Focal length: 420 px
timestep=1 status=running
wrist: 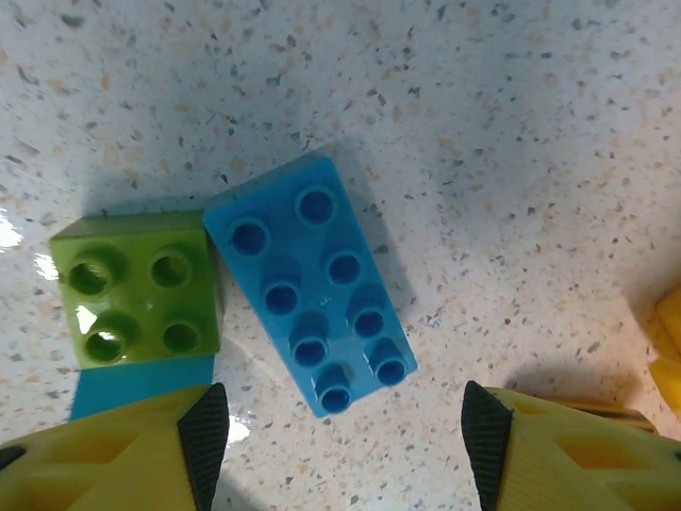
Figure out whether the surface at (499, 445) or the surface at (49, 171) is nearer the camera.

The surface at (499, 445) is the nearer one.

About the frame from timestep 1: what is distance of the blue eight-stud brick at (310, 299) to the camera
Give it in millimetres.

Roughly 100 millimetres from the viewpoint.

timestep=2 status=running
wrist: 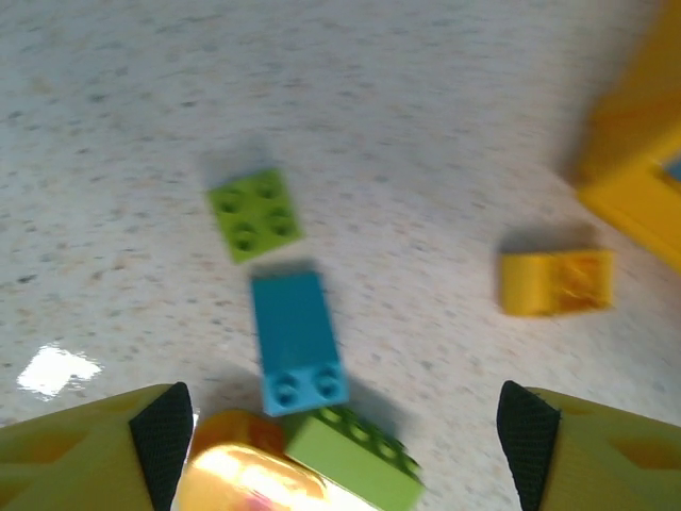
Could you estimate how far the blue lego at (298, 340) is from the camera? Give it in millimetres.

Depth: 164 millimetres.

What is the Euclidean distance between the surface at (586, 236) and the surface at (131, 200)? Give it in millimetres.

Roughly 233 millimetres.

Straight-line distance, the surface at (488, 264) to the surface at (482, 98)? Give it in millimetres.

It comes to 85 millimetres.

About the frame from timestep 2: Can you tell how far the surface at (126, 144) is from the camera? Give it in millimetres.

Around 173 millimetres.

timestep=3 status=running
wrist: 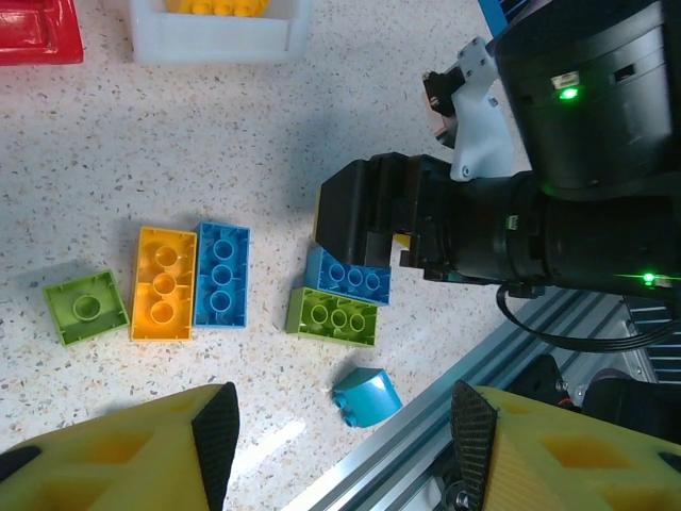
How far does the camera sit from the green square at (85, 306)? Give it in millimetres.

About 213 millimetres from the camera.

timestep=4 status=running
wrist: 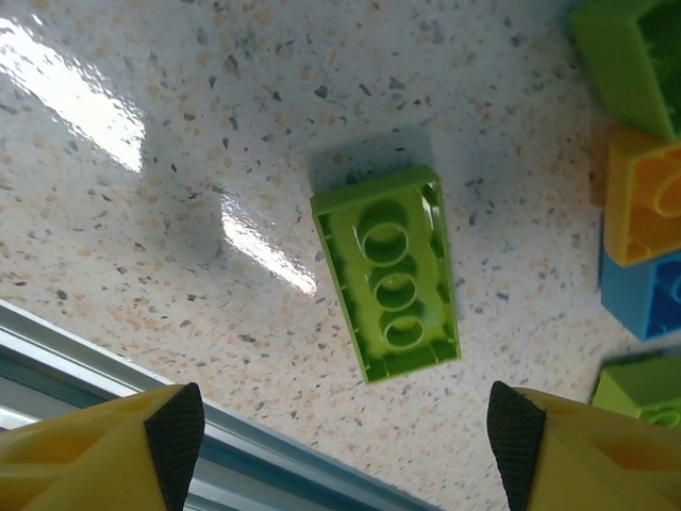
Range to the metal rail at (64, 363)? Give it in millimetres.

Roughly 135 millimetres from the viewpoint.

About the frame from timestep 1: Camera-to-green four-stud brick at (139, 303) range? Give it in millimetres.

It's roughly 92 millimetres from the lens.

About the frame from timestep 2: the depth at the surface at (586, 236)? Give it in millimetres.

Somewhere near 229 millimetres.

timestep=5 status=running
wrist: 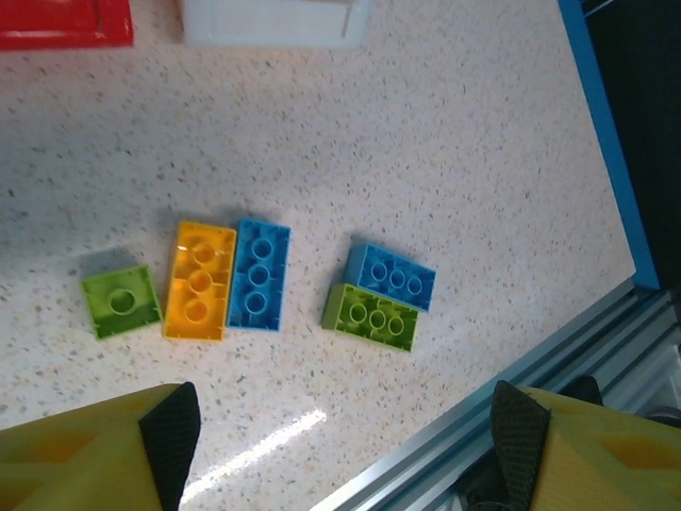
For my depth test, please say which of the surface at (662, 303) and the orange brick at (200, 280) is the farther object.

I'd go with the surface at (662, 303).

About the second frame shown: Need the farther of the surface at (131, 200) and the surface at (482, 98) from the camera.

The surface at (482, 98) is farther.

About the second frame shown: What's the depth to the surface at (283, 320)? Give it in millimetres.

170 millimetres or so.

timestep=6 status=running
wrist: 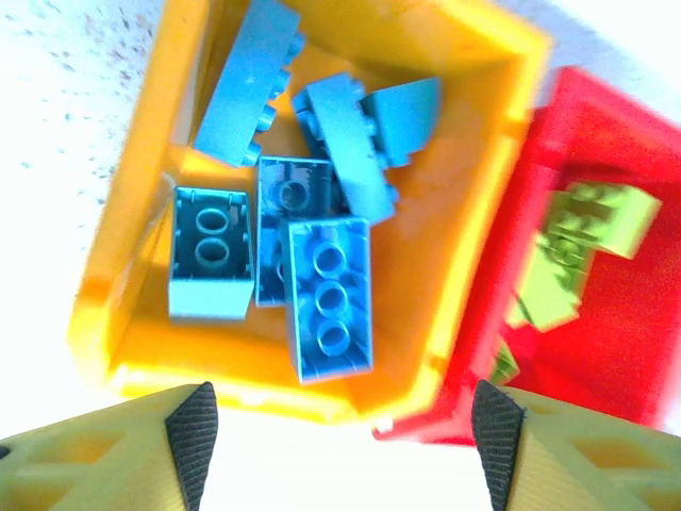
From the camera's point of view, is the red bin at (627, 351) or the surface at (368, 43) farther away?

The red bin at (627, 351) is deeper.

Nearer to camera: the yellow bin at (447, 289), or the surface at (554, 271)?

Should be the yellow bin at (447, 289).

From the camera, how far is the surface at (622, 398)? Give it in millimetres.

213 millimetres.

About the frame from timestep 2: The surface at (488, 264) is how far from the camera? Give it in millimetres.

It's roughly 216 millimetres from the lens.

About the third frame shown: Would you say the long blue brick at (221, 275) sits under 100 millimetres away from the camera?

nope

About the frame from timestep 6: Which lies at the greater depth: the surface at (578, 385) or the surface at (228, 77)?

The surface at (578, 385).

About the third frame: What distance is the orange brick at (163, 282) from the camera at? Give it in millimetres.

Somewhere near 236 millimetres.

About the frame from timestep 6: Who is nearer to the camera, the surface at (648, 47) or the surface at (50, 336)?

That's the surface at (50, 336).

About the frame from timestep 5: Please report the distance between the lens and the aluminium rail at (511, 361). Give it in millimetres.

Maybe 372 millimetres.

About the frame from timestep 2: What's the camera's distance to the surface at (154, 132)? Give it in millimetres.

Maybe 175 millimetres.

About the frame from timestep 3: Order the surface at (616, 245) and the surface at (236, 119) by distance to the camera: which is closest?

It looks like the surface at (616, 245) is nearer.

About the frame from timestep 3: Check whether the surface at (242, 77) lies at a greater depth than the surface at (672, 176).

yep

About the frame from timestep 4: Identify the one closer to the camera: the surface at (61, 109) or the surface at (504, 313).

The surface at (61, 109), I think.

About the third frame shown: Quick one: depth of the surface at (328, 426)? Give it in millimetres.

I'd estimate 295 millimetres.

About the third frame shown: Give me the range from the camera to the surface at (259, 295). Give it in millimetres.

Approximately 287 millimetres.

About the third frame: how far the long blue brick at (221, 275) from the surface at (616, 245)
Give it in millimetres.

My estimate is 206 millimetres.

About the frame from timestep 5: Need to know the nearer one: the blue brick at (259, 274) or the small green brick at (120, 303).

The closer one is the small green brick.

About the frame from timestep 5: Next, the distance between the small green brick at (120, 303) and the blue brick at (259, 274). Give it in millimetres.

I'd say 75 millimetres.

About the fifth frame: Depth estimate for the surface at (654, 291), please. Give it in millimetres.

529 millimetres or so.

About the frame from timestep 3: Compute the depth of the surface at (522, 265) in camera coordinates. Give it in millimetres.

Around 189 millimetres.

